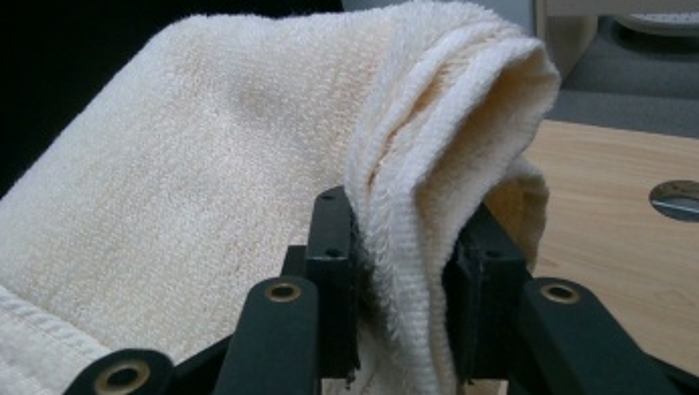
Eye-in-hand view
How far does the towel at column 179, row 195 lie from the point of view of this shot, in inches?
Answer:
4.9 inches
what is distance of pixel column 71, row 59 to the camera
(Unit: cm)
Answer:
86.5 centimetres
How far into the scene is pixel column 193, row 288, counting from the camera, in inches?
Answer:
4.6 inches
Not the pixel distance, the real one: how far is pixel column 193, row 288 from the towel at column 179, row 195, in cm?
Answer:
2.7 centimetres
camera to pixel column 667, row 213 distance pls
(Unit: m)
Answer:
0.336 metres
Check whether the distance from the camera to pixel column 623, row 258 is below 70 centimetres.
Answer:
yes
